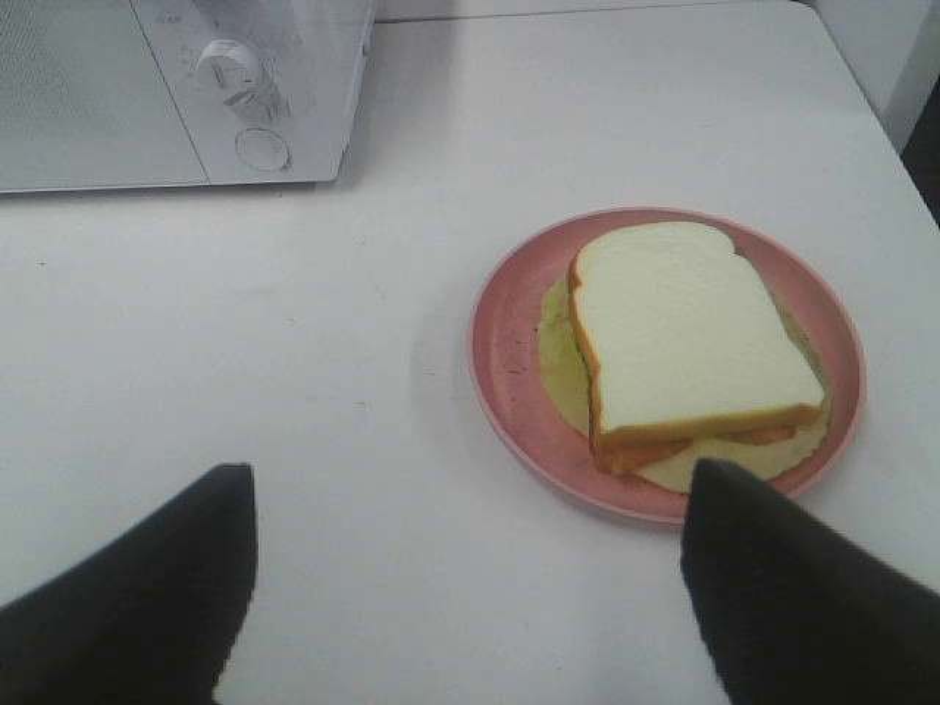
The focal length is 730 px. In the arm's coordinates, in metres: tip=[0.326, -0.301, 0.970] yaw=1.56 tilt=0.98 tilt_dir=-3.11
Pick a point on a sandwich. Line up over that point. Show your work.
Sandwich: pixel (688, 341)
Going straight down, the gripper lands: below the picture
Offset right in the picture ≈ 0.102 m
Offset up in the picture ≈ 0.158 m
Picture right, in the arm's axes = (cos(yaw), sin(yaw)) = (cos(1.56), sin(1.56)) = (0.011, 1.000)
Picture up, in the arm's axes = (-sin(yaw), cos(yaw)) = (-1.000, 0.011)
Move = offset right · picture right + offset up · picture up = 0.102 · (0.011, 1.000) + 0.158 · (-1.000, 0.011) = (-0.157, 0.104) m
Target = tip + move = (0.326, -0.301) + (-0.157, 0.104) = (0.169, -0.197) m
Length of the move = √((-0.157)² + 0.104²) = 0.188 m
Lined up before moving (within 0.02 m)? 0.188 ≥ 0.02, so no
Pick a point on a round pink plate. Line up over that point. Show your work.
Round pink plate: pixel (498, 354)
Going straight down, the gripper lands: below the picture
Offset right in the picture ≈ 0.009 m
Offset up in the picture ≈ 0.180 m
Picture right, in the arm's axes = (cos(yaw), sin(yaw)) = (cos(1.56), sin(1.56)) = (0.011, 1.000)
Picture up, in the arm's axes = (-sin(yaw), cos(yaw)) = (-1.000, 0.011)
Move = offset right · picture right + offset up · picture up = 0.009 · (0.011, 1.000) + 0.180 · (-1.000, 0.011) = (-0.180, 0.011) m
Target = tip + move = (0.326, -0.301) + (-0.180, 0.011) = (0.146, -0.290) m
Length of the move = √((-0.180)² + 0.011²) = 0.180 m
Lined up before moving (within 0.02 m)? 0.180 ≥ 0.02, so no
